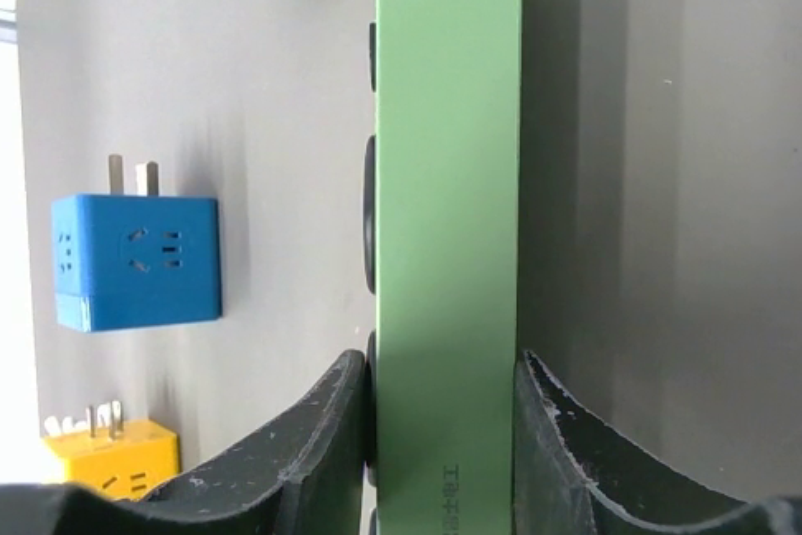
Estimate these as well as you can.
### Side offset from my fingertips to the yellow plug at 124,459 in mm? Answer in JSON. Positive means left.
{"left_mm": 178}

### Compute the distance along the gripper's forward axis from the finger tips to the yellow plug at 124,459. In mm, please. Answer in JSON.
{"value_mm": 67}

